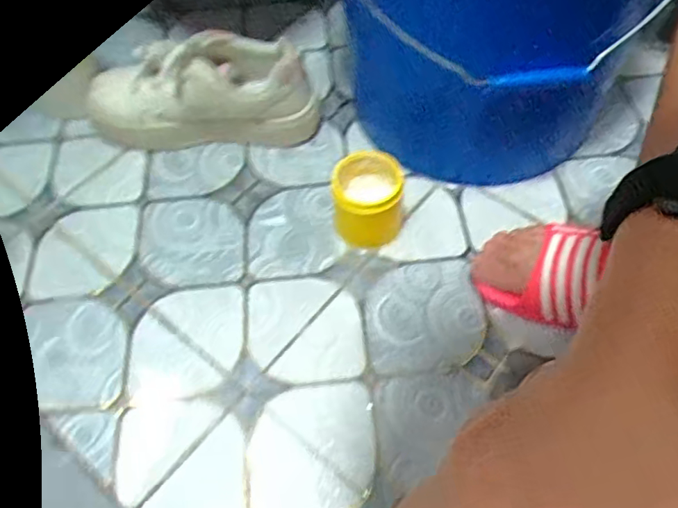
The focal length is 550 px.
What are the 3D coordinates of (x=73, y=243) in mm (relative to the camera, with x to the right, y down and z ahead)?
(-267, -10, 556)

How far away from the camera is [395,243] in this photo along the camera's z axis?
0.532 metres

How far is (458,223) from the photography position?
0.542 m

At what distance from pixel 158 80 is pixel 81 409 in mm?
316

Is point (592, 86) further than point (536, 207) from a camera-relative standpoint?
No

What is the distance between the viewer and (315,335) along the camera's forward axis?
0.490 metres

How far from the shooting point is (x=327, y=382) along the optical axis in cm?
46.2

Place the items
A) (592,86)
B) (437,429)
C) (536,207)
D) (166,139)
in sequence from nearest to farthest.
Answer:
(437,429), (592,86), (536,207), (166,139)

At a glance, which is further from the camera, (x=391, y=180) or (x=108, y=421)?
(x=391, y=180)

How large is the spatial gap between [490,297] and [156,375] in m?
0.299

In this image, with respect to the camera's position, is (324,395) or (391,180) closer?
(324,395)

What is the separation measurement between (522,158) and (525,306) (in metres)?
0.164

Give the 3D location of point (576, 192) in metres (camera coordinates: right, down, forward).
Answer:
(0.240, -0.062, 0.558)

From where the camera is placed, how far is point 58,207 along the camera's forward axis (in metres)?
0.585

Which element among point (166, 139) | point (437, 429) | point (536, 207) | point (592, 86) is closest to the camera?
point (437, 429)

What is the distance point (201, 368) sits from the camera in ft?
1.561

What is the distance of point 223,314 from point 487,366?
0.235m

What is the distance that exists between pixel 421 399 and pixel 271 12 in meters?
0.534

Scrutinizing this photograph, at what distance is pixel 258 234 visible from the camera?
1.792ft

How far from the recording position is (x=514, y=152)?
543 millimetres

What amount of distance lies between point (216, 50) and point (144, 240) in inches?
8.14

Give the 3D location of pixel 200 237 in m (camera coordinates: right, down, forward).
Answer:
(-0.139, -0.016, 0.555)

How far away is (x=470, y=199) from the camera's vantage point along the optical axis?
0.563 meters
